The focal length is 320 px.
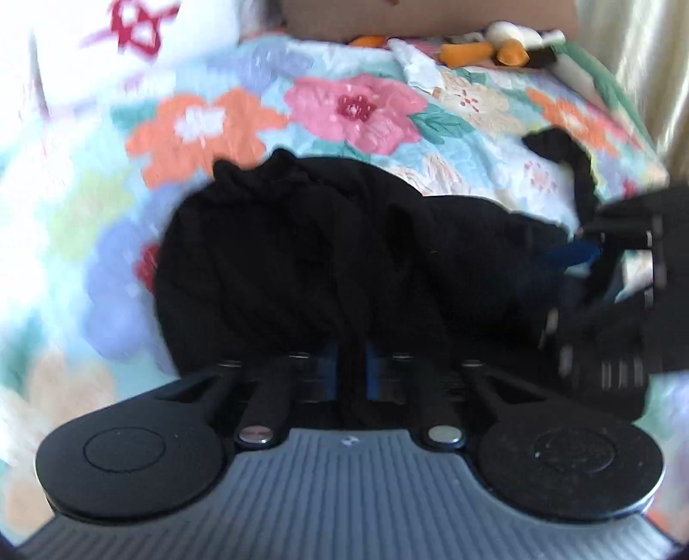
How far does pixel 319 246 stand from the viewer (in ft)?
0.588

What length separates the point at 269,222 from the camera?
0.606 feet

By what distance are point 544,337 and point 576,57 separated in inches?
26.49

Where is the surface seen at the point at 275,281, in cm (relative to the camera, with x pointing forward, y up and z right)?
(16.2, -0.7, -3.7)

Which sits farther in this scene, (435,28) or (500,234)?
(435,28)

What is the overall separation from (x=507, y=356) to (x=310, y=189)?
151 millimetres

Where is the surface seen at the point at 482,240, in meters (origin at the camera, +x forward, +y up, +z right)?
(0.195, 0.017, 0.086)

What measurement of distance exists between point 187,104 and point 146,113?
0.051 m

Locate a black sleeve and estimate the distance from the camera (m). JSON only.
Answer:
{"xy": [560, 146], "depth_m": 0.311}

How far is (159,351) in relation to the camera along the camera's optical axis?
162mm

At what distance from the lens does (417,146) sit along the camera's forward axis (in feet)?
0.935

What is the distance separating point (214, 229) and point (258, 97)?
214 mm

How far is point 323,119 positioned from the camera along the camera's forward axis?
0.992ft

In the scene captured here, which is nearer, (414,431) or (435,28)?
(414,431)

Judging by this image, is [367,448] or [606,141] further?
[606,141]

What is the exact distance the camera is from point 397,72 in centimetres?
36.3

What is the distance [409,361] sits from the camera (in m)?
0.102

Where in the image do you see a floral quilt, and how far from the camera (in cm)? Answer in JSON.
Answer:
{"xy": [353, 107], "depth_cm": 31.7}

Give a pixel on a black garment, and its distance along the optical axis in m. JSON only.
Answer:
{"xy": [301, 258], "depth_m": 0.172}

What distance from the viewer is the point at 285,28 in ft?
1.376
